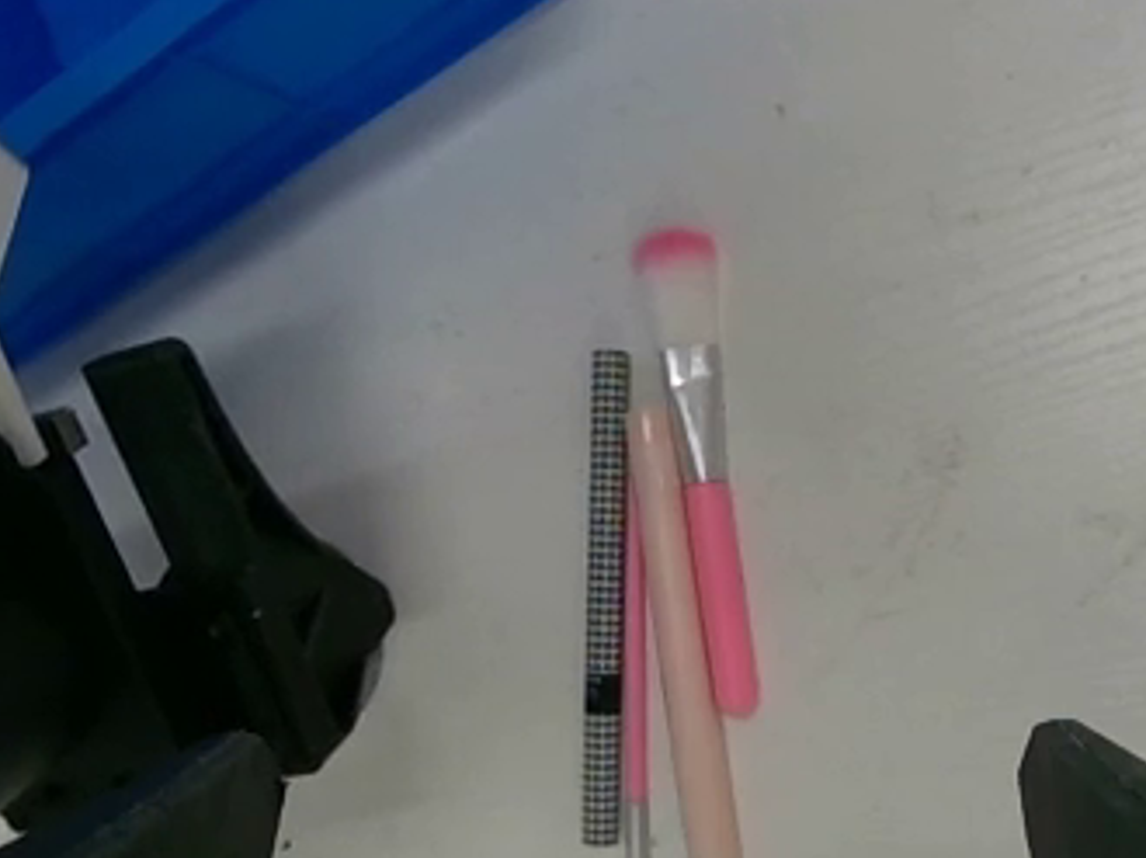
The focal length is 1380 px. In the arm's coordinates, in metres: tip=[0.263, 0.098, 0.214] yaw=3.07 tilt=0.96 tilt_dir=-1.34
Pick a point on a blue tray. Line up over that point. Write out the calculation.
Blue tray: pixel (244, 8)
Going straight down, the gripper lands at: (990, 672)
Offset right in the image ≈ -0.149 m
Offset up in the image ≈ 0.153 m
Image right, in the arm's axes = (cos(yaw), sin(yaw)) = (cos(3.07), sin(3.07)) = (-0.997, 0.072)
Image up, in the arm's axes = (-sin(yaw), cos(yaw)) = (-0.072, -0.997)
Move = offset right · image right + offset up · image up = -0.149 · (-0.997, 0.072) + 0.153 · (-0.072, -0.997) = (0.138, -0.163) m
Target = tip + move = (0.263, 0.098) + (0.138, -0.163) = (0.401, -0.065) m
Length of the move = √(0.138² + (-0.163)²) = 0.214 m
Already lined up (within 0.02 m)? 0.214 ≥ 0.02, so no
